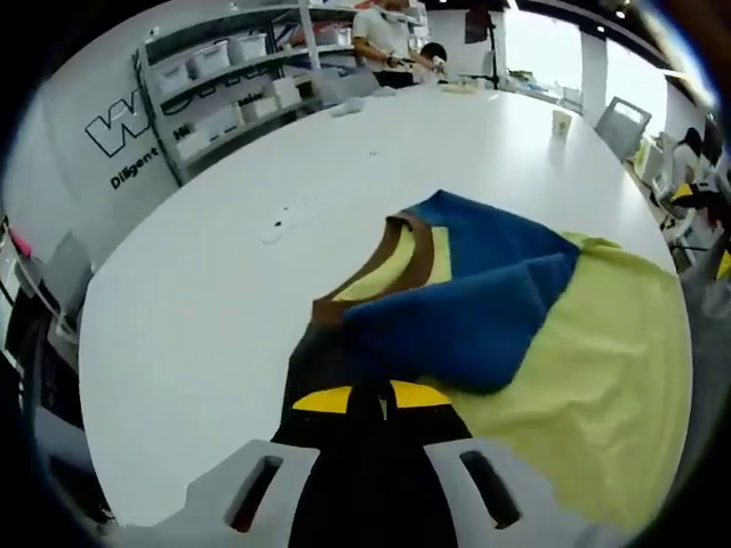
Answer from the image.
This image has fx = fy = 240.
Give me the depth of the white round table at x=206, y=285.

About 24.1 cm.

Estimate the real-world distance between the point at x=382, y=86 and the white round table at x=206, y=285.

About 159.8 cm.

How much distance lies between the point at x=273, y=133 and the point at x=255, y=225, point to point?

About 65.5 cm.

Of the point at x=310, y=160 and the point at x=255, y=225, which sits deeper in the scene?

The point at x=310, y=160.

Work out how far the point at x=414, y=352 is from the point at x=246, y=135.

About 255.6 cm.

